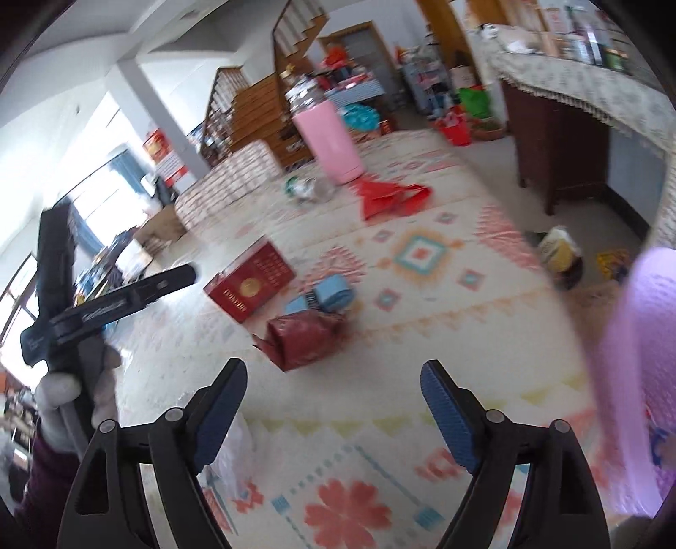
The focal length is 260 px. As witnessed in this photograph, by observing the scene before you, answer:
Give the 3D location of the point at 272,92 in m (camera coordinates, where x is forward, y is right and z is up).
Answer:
(3.008, -0.920, 3.027)

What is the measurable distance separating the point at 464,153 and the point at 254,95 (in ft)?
11.104

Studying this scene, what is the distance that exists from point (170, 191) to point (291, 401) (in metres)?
3.343

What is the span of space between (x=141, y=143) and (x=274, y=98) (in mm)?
2026

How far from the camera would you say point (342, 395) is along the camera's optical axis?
17.3 centimetres

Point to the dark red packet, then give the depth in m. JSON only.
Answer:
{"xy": [302, 335], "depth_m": 0.167}

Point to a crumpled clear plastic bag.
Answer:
(232, 460)

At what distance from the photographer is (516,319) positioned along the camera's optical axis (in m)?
0.146

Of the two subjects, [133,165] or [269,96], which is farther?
[133,165]

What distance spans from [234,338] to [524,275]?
288mm

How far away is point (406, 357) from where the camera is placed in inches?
6.72

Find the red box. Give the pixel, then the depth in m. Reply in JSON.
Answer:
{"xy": [249, 285], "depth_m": 0.266}

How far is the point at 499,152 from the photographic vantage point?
1.620m

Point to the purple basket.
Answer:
[634,380]

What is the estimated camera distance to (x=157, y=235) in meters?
0.856

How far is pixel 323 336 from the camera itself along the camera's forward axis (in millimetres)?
165

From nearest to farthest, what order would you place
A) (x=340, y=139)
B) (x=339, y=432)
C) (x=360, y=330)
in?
(x=339, y=432)
(x=360, y=330)
(x=340, y=139)

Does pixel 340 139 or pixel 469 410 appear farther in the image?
pixel 340 139

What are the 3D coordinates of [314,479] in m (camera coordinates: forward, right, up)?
(0.136, -0.012, -0.123)

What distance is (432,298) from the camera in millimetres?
192

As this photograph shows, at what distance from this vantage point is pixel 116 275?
768mm

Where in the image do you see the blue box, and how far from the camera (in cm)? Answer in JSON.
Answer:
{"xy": [327, 295], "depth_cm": 22.1}
